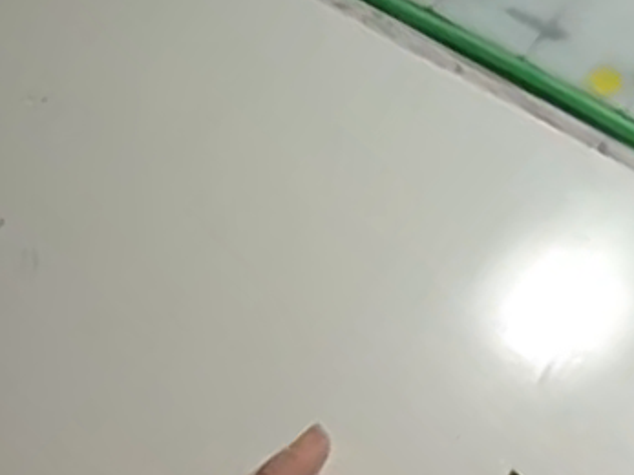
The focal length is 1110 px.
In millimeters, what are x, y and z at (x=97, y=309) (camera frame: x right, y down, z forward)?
(-100, 33, 506)

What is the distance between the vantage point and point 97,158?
1.538ft

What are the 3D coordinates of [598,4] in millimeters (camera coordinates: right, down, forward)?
(101, -84, 400)

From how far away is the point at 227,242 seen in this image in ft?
1.805

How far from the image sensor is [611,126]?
1.266ft

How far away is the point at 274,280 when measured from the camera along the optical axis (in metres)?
0.588

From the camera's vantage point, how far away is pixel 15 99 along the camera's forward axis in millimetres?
426

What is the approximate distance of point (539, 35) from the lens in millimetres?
396

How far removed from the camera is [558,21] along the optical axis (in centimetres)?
39.6

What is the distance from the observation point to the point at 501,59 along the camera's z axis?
15.58 inches

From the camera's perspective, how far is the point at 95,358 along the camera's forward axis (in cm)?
51.8
